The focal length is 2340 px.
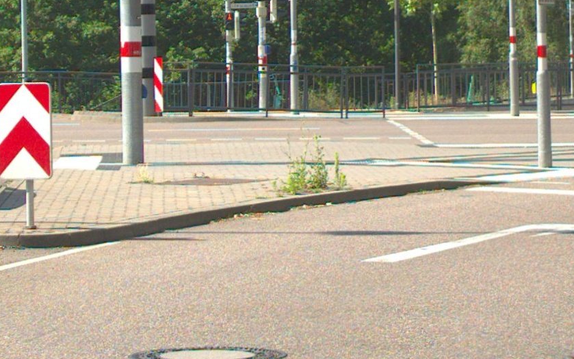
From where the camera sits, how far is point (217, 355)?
467 inches

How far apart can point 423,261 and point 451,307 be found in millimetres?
3152

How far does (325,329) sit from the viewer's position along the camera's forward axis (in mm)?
12906

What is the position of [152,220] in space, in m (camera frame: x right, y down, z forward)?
(-1.12, 0.34, 19.58)

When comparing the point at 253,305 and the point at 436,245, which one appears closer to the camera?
the point at 253,305

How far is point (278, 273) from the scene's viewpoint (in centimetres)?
1628

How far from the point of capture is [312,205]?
73.9ft

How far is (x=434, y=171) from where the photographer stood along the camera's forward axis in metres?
28.4

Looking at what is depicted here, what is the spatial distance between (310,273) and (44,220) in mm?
3619

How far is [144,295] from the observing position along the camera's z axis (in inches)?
582

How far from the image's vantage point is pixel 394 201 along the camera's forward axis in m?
23.6

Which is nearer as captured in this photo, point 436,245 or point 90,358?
point 90,358

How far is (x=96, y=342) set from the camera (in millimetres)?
12320

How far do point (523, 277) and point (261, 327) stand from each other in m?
3.40

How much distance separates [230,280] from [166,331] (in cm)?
287

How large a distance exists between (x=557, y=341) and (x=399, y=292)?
2646 mm

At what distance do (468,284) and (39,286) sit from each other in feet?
9.20

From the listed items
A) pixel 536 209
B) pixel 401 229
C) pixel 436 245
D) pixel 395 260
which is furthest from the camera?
pixel 536 209

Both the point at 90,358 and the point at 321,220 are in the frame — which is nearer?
the point at 90,358

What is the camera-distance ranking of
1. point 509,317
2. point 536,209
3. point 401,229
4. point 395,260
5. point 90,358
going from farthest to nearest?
point 536,209 → point 401,229 → point 395,260 → point 509,317 → point 90,358

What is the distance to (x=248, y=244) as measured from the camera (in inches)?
726

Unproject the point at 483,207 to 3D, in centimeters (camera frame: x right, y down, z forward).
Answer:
(187, 27, 2252)

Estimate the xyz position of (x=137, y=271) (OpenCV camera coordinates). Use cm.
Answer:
(-104, 64, 1640)
